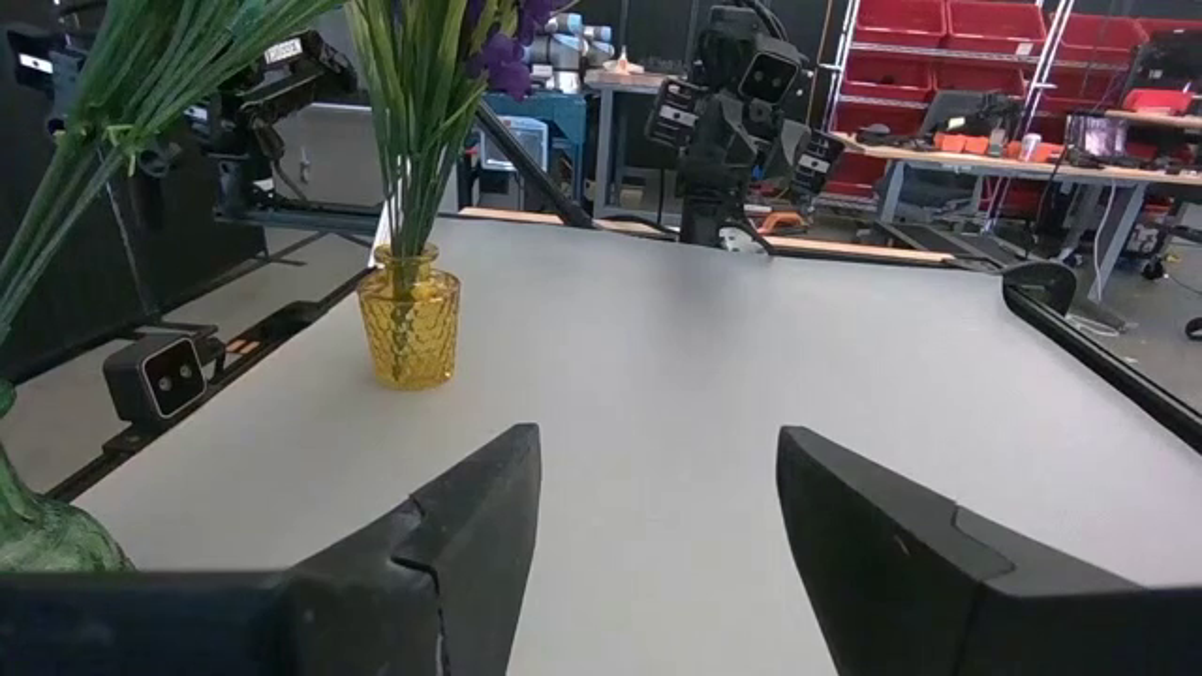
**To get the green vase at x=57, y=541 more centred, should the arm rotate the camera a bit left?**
Yes

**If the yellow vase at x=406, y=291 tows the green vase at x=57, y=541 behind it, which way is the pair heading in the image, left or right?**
Right

